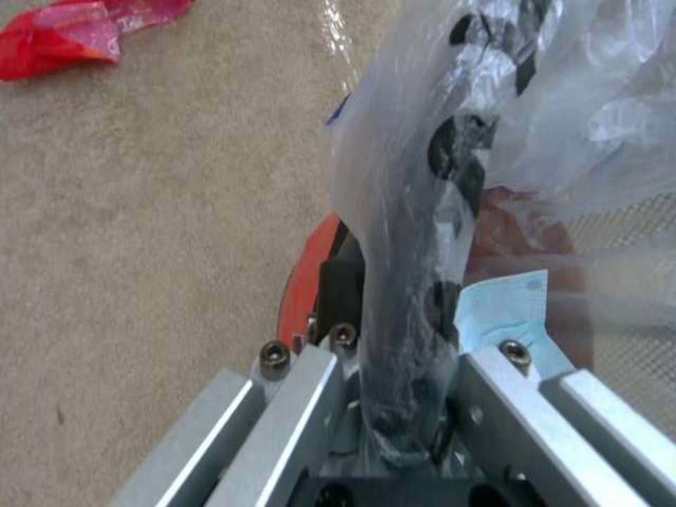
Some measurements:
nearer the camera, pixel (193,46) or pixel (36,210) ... Pixel (36,210)
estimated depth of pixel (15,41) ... 0.362 meters
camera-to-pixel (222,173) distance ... 0.440 meters
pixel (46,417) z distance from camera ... 0.340 meters
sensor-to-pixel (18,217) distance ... 0.365 meters
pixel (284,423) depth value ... 0.071 meters
